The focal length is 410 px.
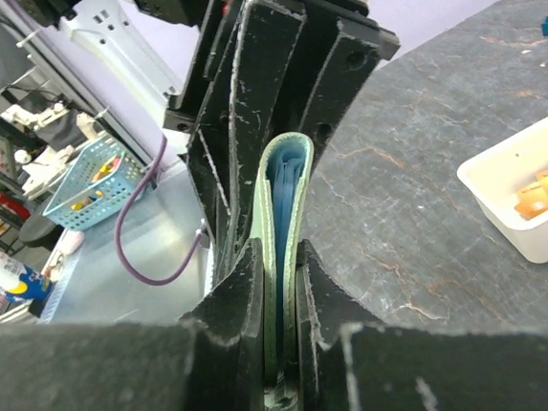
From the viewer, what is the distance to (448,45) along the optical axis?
66.0 centimetres

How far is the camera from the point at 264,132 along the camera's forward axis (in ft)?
0.549

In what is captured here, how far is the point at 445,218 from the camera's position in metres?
0.424

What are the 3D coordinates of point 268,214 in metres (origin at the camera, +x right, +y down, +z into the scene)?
(-0.002, 0.003, 0.132)

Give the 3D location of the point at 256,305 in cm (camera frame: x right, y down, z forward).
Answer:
(-0.4, 2.1, 8.8)

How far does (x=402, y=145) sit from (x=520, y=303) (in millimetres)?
274

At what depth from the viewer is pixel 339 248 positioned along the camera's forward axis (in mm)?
477

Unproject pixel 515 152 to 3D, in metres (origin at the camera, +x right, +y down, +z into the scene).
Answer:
(0.219, -0.048, 0.366)

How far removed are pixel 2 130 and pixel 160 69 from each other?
1064mm

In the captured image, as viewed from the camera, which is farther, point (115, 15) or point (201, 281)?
point (201, 281)

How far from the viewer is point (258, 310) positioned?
85mm

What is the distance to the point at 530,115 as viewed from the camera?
0.458m

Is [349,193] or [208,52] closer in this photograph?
[208,52]

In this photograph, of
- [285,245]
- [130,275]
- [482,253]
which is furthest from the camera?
[130,275]

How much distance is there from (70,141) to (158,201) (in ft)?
2.300

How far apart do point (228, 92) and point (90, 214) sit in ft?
2.670

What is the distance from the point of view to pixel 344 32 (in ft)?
0.497

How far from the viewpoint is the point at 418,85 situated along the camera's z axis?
0.624 metres

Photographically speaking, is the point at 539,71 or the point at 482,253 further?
the point at 539,71

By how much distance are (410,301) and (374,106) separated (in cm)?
37.0

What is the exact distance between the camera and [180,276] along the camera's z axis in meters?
0.606

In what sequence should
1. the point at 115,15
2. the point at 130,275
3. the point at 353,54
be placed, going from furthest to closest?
the point at 130,275 > the point at 115,15 > the point at 353,54

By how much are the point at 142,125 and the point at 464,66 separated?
2.005 feet
